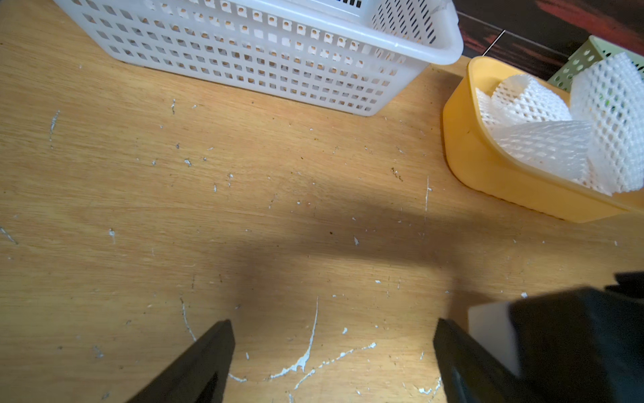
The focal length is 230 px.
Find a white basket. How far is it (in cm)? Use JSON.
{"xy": [332, 53], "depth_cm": 18.7}
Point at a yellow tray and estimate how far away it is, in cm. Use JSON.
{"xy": [484, 167], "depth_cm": 24.2}
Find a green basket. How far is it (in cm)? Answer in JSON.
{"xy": [595, 49], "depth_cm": 35.4}
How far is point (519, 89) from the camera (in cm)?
25.7
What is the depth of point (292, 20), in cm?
15.2
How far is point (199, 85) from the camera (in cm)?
23.3
